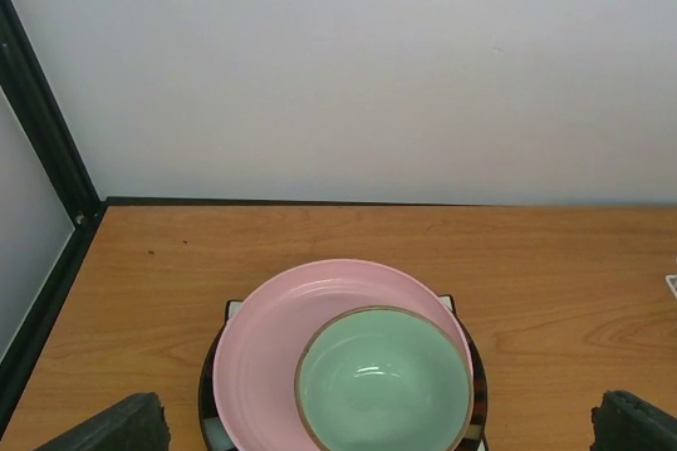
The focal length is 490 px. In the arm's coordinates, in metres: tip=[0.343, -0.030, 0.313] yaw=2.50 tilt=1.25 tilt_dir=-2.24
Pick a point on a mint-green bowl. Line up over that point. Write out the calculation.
Mint-green bowl: pixel (383, 380)
Where the gripper would land: below the image
Error right in the image ~ 0.022 m
Error up in the image ~ 0.151 m
Image right, in the arm's axes = (cos(yaw), sin(yaw)) = (cos(2.50), sin(2.50)) = (-0.801, 0.598)
Image up, in the arm's axes = (-sin(yaw), cos(yaw)) = (-0.598, -0.801)
Move = error right * image right + error up * image up = 0.022 * (-0.801, 0.598) + 0.151 * (-0.598, -0.801) = (-0.108, -0.108) m
Target = tip + move = (0.343, -0.030) + (-0.108, -0.108) = (0.235, -0.138) m
Length of the move = sqrt((-0.108)**2 + (-0.108)**2) = 0.153 m
Lined up before moving (within 0.02 m)? 0.153 >= 0.02, so no
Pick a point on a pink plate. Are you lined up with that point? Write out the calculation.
Pink plate: pixel (264, 341)
Where the gripper would land: below the image
Error right in the image ~ -0.074 m
Error up in the image ~ 0.194 m
Image right, in the arm's axes = (cos(yaw), sin(yaw)) = (cos(2.50), sin(2.50)) = (-0.801, 0.598)
Image up, in the arm's axes = (-sin(yaw), cos(yaw)) = (-0.598, -0.801)
Move = error right * image right + error up * image up = -0.074 * (-0.801, 0.598) + 0.194 * (-0.598, -0.801) = (-0.057, -0.200) m
Target = tip + move = (0.343, -0.030) + (-0.057, -0.200) = (0.286, -0.230) m
Length of the move = sqrt((-0.057)**2 + (-0.200)**2) = 0.208 m
Lined up (within 0.02 m)? 0.208 >= 0.02, so no
